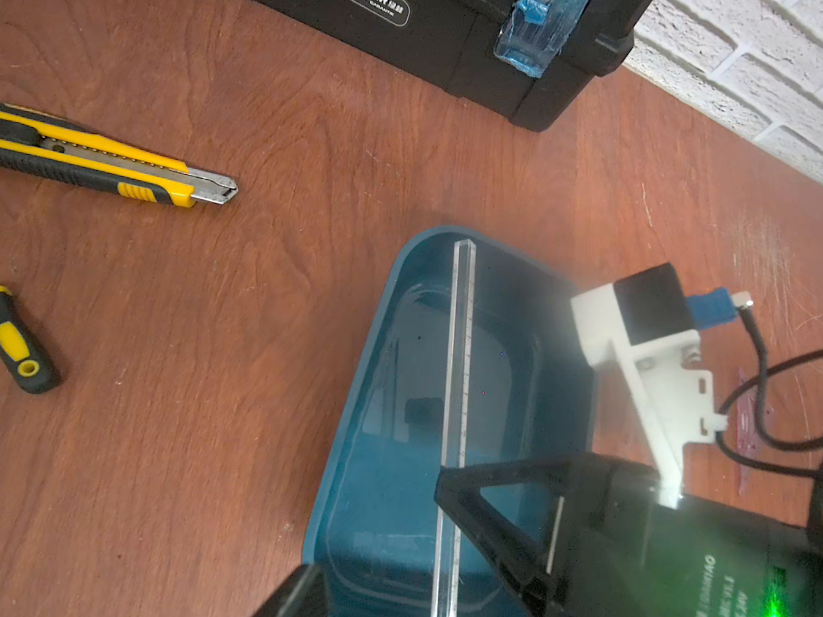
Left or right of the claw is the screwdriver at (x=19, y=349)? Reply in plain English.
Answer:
Hmm, left.
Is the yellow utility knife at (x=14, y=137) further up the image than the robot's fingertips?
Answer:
Yes.
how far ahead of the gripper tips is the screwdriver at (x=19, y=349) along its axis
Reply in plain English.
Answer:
5.2 inches in the pointing direction.
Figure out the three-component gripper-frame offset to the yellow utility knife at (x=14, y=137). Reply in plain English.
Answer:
Head 10.4 inches left, 3.0 inches up and 7.9 inches forward.
